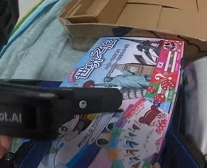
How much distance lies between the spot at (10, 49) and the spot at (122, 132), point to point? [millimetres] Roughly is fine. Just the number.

415

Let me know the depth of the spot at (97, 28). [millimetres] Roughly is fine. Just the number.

186

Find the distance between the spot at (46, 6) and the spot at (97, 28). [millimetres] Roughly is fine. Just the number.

368

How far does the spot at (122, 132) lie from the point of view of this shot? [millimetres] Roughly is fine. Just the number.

99

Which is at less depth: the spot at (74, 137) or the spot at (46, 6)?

spot at (74, 137)

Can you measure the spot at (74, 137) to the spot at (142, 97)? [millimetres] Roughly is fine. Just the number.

67

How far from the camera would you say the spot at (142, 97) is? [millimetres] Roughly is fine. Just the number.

112

